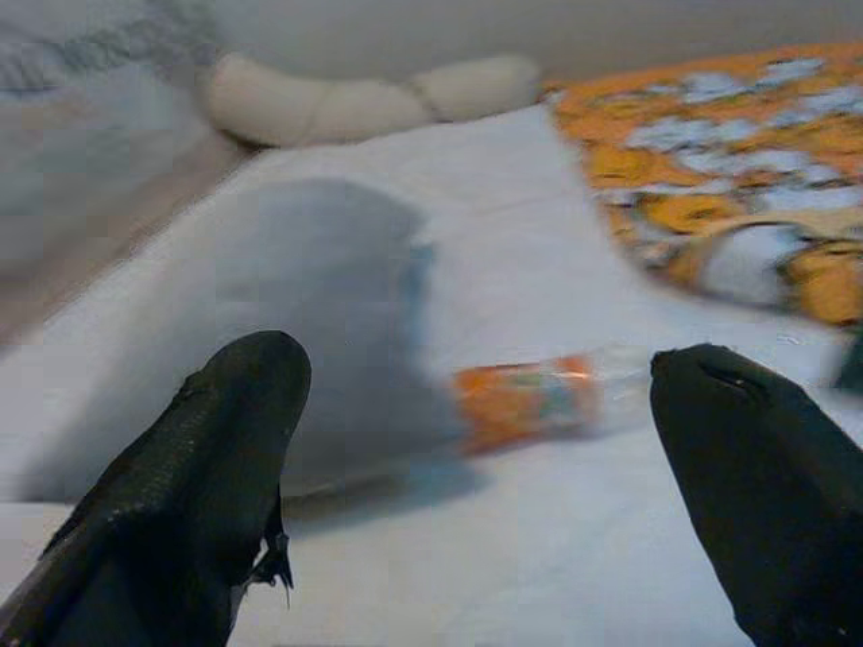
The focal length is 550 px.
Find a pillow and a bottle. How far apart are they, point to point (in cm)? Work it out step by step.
Pillow: at (304, 259), depth ~ 38.6 cm
Bottle: at (591, 394), depth ~ 37.7 cm
Difference in the image plane ~ 21.9 cm
Depth difference = 38.6 - 37.7 = 0.9 cm
Distance = sqrt(difference in the image plane**2 + depth difference**2) = sqrt(21.9**2 + 0.9**2) = 21.9 cm
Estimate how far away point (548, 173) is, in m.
0.824
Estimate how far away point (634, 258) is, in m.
0.576
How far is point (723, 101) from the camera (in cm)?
94.0
